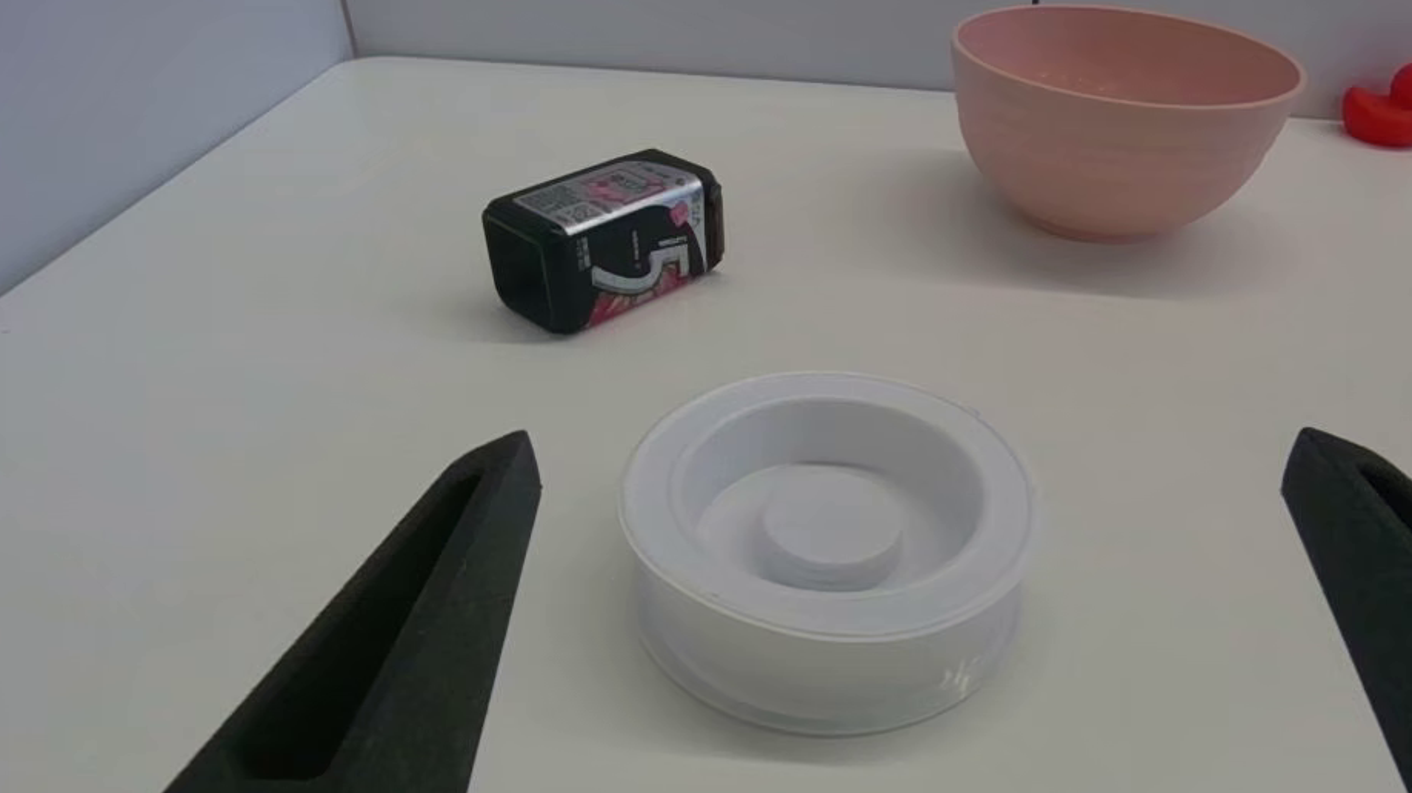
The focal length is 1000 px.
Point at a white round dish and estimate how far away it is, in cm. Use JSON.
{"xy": [831, 521], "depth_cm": 25.9}
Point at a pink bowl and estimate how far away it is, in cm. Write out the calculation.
Position in the image: (1166, 149)
Opposite edges: (960, 119), (1279, 127)
Span in the image = sqrt((1279 - 960)^2 + (127 - 119)^2) = 319 px
True span: about 12.7 cm
Distance from the camera = focal length * true span / span in the image = 1000 * 12.7 / 319 = 39.8 cm
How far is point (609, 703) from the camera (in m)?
0.234
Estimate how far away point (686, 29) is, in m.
0.584
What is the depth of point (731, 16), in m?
0.577
